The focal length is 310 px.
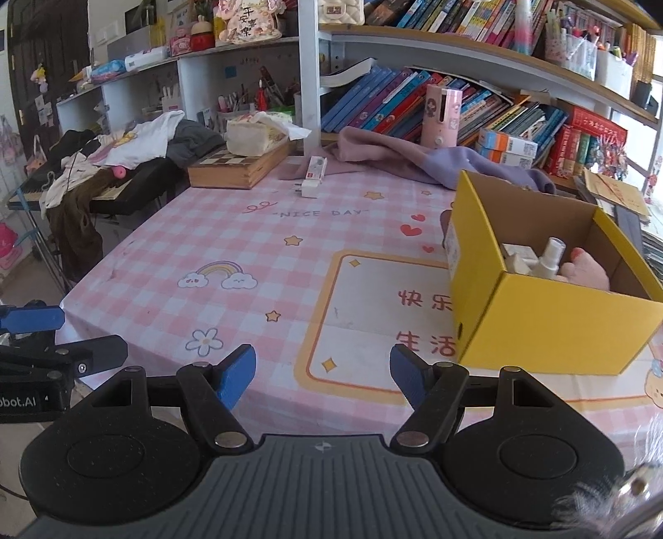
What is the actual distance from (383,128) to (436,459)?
2.559 feet

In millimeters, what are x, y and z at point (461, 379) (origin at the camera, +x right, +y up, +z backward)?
(41, -30, -80)

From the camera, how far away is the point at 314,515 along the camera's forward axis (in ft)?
0.12

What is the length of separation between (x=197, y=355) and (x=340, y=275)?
0.19 metres

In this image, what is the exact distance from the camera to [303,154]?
770mm

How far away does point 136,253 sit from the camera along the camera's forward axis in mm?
422

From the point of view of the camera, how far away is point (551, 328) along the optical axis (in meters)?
0.21

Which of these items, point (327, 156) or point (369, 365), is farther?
point (327, 156)

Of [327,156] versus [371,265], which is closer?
[371,265]

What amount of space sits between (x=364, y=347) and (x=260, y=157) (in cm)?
45.5

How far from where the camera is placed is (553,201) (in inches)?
13.07

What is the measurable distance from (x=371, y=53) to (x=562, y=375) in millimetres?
901

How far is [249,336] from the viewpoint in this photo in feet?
1.00

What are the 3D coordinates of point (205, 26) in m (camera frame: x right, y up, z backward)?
(-0.317, 0.686, -0.597)

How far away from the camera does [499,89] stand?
577mm

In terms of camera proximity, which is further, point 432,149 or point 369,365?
point 432,149

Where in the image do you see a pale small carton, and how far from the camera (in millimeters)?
(516, 255), 322 millimeters

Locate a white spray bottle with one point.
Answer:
(549, 259)

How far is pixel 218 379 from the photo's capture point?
0.301 ft
